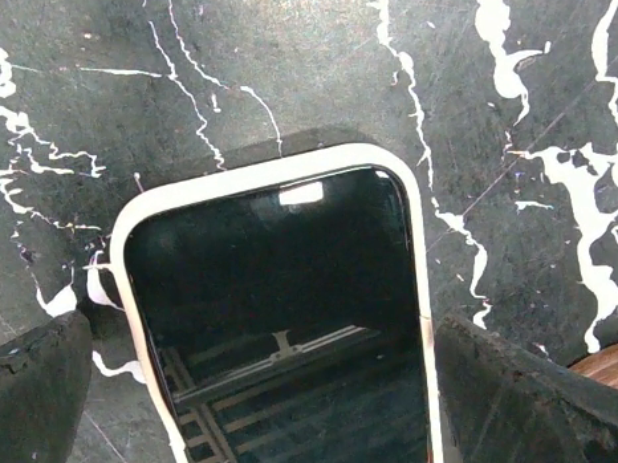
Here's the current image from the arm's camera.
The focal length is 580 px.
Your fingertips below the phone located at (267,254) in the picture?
yes
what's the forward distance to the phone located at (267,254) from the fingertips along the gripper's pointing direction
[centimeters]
0.7
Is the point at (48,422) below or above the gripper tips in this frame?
below
